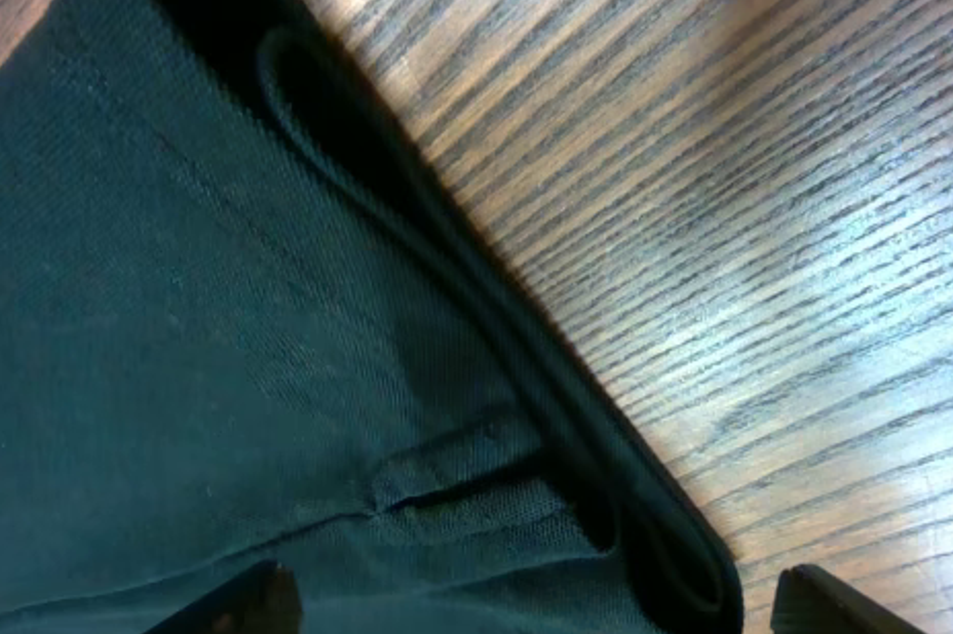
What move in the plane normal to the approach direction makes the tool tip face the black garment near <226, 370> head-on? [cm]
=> left: 6.4 centimeters, then up: 1.0 centimeters
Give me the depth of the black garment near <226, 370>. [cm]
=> 13.9 centimeters
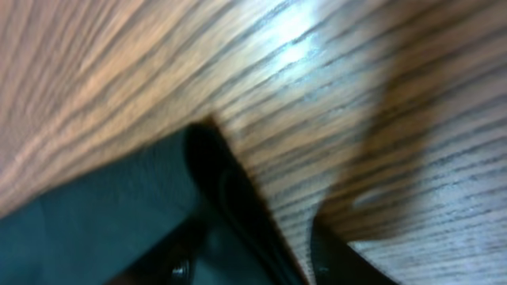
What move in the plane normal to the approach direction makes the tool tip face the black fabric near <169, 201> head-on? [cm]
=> left: 3.3 centimeters, then up: 0.6 centimeters
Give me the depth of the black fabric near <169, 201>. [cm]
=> 10.4 centimeters
